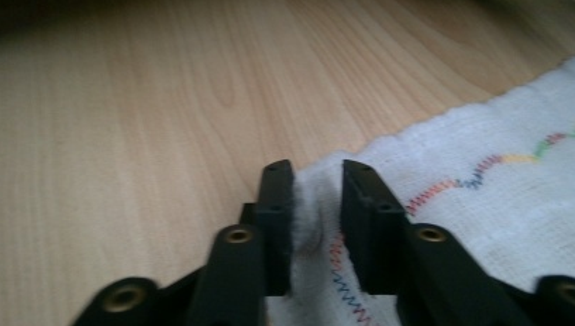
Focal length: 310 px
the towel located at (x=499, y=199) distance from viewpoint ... 0.101 m.
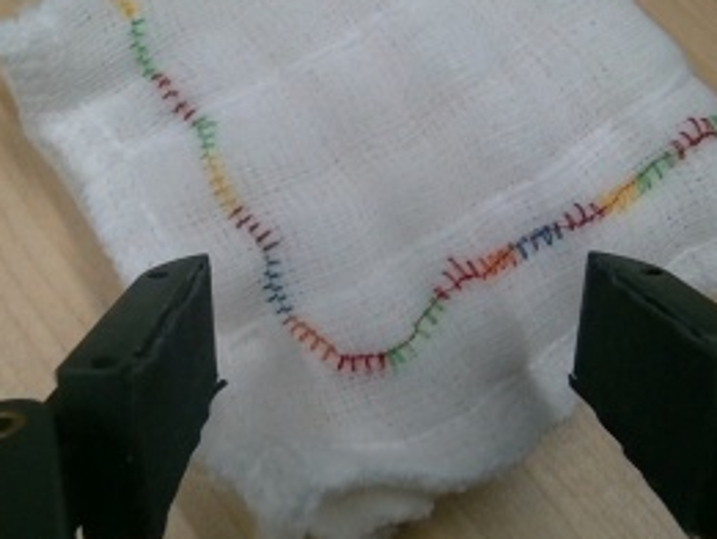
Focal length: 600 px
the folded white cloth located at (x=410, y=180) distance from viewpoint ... 0.131 m.
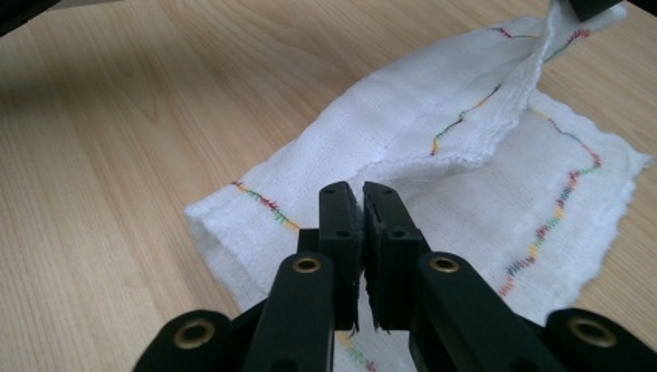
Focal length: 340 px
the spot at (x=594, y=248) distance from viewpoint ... 0.191 m.
